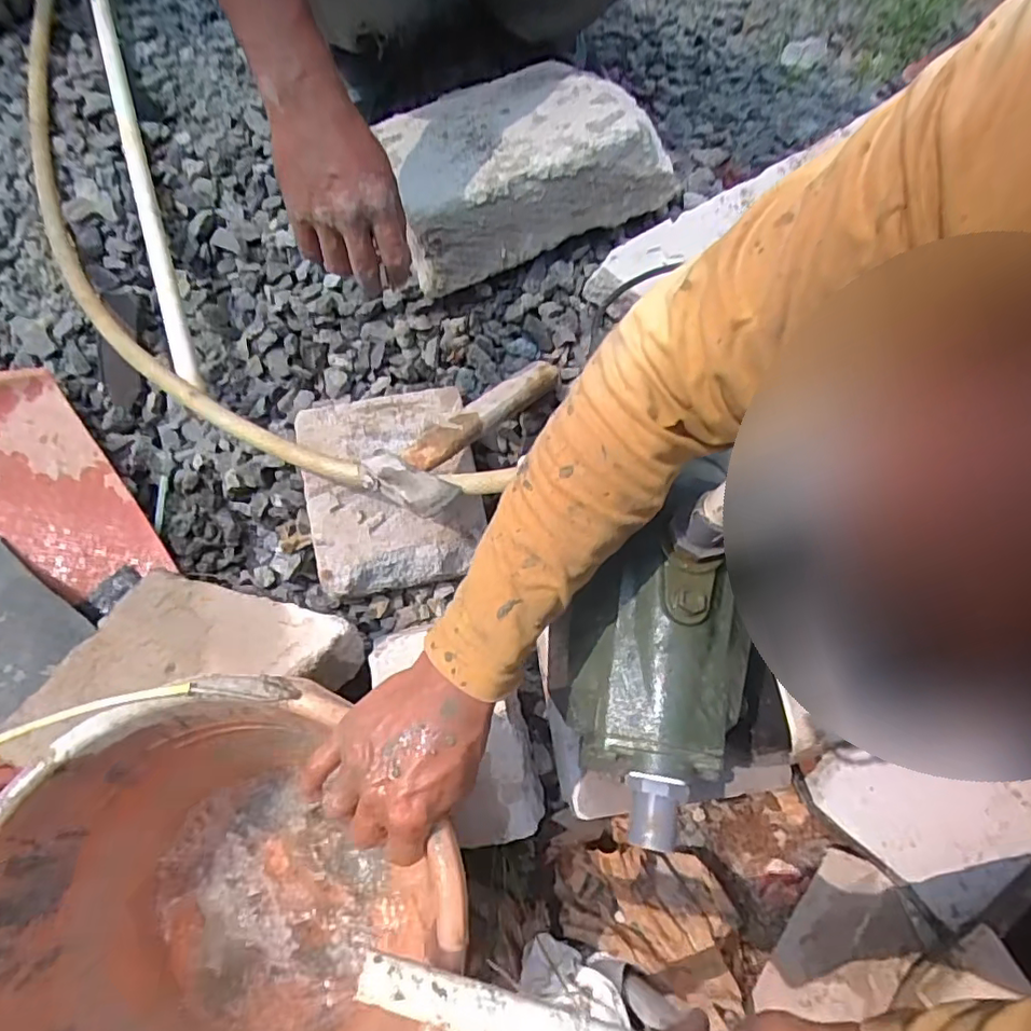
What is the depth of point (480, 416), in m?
0.602
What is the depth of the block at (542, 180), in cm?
68.6
